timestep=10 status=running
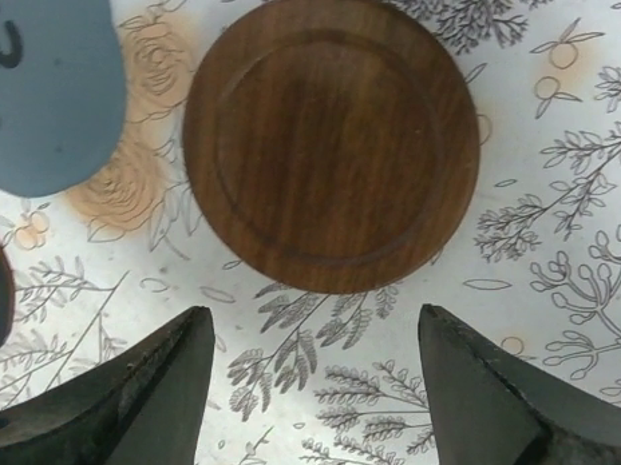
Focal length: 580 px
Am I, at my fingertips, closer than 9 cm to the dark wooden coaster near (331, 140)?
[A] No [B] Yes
B
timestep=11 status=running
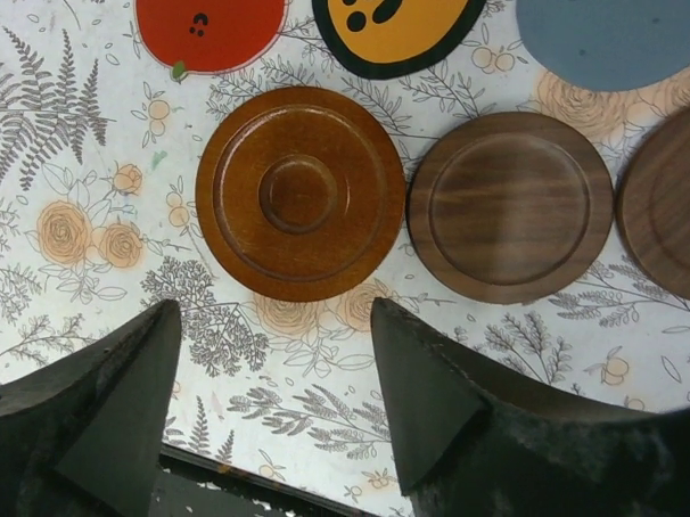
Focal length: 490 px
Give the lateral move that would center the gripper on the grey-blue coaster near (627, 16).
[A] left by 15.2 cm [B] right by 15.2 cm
B
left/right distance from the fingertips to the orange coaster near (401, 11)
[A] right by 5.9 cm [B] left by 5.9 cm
A
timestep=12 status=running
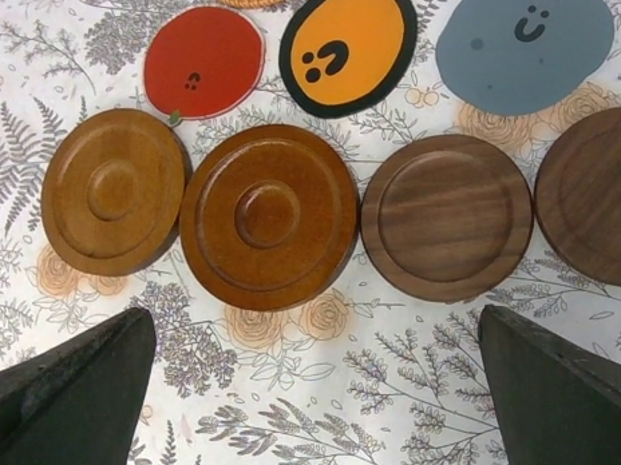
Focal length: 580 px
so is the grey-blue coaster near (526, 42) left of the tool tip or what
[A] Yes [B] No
B
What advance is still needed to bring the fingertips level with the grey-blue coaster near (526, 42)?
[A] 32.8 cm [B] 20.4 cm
B
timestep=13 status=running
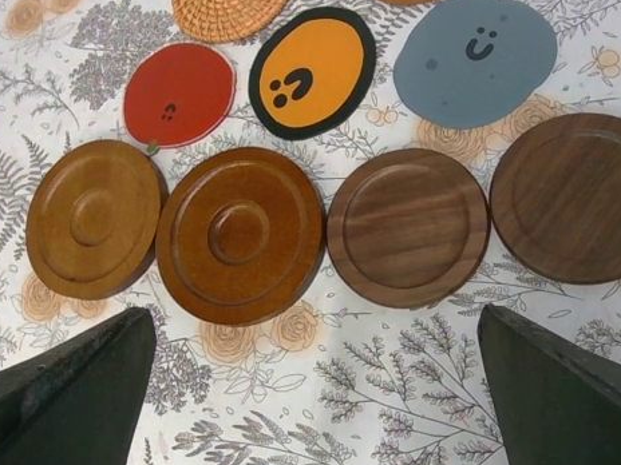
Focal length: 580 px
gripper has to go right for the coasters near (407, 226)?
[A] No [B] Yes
B
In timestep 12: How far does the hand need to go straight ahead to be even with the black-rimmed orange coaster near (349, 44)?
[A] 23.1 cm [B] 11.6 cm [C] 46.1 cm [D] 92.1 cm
A
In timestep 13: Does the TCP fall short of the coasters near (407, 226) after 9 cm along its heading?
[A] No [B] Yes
B
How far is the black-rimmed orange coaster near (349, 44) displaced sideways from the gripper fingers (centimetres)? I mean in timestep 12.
right by 1.9 cm
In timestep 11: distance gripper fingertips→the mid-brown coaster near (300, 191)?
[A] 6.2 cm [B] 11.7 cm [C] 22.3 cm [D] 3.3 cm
B
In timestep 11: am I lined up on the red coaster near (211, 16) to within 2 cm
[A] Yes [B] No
B
